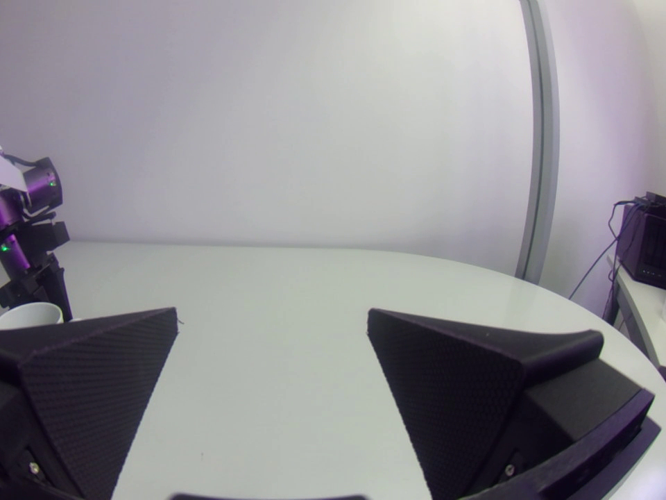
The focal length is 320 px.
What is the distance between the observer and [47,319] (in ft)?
0.711

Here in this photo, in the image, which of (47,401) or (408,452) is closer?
(47,401)

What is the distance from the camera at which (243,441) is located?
0.239 m

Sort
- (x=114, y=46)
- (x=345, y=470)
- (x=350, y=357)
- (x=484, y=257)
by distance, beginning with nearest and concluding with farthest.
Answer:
(x=345, y=470) < (x=350, y=357) < (x=114, y=46) < (x=484, y=257)

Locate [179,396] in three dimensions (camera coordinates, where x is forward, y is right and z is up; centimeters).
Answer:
(27.7, -15.2, -15.5)

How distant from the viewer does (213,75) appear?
25.32 inches

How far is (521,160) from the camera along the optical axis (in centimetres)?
80.0

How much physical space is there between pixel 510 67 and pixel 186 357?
3.393 feet

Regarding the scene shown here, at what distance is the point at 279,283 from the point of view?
0.576 meters

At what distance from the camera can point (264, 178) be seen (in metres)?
0.740

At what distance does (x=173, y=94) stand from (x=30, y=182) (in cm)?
49.9

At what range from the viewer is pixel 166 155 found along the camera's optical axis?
68.9 centimetres

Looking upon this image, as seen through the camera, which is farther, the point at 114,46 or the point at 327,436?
the point at 114,46

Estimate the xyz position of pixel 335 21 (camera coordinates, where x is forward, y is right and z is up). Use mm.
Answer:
(635, 32, 556)

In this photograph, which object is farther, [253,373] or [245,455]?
[253,373]

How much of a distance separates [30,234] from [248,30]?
2.172 feet

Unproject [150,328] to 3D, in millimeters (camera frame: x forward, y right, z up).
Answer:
(80, -52, -24)

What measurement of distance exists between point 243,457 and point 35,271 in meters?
0.317

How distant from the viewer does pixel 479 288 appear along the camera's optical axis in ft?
1.940

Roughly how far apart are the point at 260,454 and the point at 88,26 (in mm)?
1059

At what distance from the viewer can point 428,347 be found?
0.079 m

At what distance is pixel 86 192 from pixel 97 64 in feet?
1.220

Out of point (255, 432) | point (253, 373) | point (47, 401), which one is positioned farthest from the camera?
point (253, 373)
